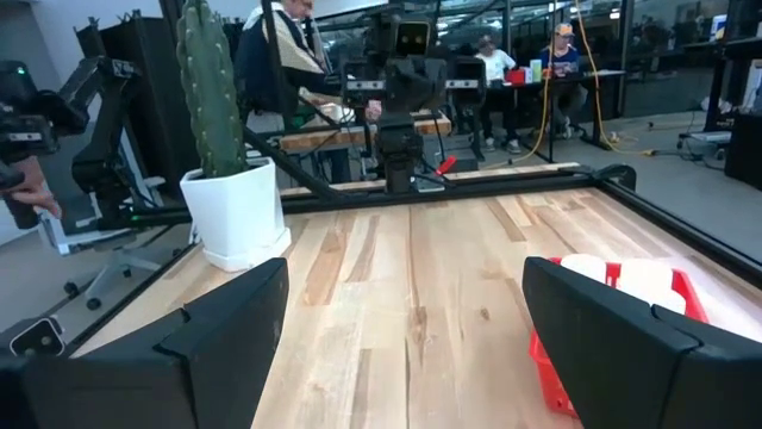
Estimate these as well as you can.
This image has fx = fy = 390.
gripper aim correction toward the basket at <681, 280> (inches; use signs: + is right and up) = (9.5, -4.3)
fingertips to the basket at <681, 280> along approach axis (inches) = 7.2
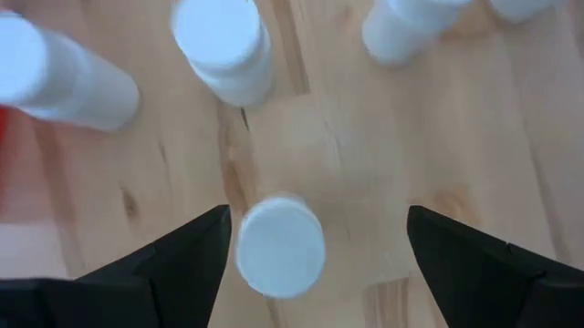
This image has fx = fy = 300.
gripper aim correction toward the white cap at <280, 254> (inches; positive means right and up) = (-0.6, -0.7)
fingertips to the bottle at <220, 31> along approach axis (inches) = 1.2
